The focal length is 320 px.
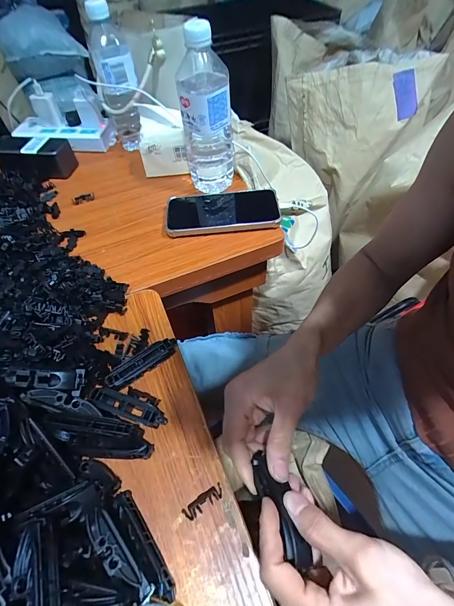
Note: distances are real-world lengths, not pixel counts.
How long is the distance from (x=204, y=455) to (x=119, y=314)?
192 millimetres

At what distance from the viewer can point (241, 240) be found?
46.1 cm

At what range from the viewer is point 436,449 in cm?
32.1

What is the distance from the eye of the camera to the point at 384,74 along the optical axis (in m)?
0.77

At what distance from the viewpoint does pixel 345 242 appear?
34.56 inches

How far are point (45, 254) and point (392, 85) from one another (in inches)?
34.89

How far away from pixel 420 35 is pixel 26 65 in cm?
200.0

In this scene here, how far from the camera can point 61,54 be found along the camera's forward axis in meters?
1.27

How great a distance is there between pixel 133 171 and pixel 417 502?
2.099ft

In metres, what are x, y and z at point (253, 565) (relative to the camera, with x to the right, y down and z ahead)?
(0.020, 0.203, 0.245)

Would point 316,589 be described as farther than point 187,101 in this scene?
No

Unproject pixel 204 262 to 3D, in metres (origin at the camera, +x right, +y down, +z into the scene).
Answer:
(-0.031, -0.056, 0.436)

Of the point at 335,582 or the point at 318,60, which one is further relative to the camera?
the point at 318,60

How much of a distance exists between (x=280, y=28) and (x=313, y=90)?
382 mm

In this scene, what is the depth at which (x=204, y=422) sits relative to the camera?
31.0 centimetres

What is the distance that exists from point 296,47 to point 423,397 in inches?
48.17

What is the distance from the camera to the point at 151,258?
44.6 cm

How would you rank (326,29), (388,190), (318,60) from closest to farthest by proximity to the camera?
(388,190)
(326,29)
(318,60)

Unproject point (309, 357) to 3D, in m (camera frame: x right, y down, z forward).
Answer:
(0.070, 0.047, 0.270)

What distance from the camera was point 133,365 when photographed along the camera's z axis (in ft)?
1.09

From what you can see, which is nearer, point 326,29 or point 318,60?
point 326,29

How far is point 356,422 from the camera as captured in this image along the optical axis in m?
0.42

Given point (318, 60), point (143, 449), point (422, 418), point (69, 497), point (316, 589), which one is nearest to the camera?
point (316, 589)
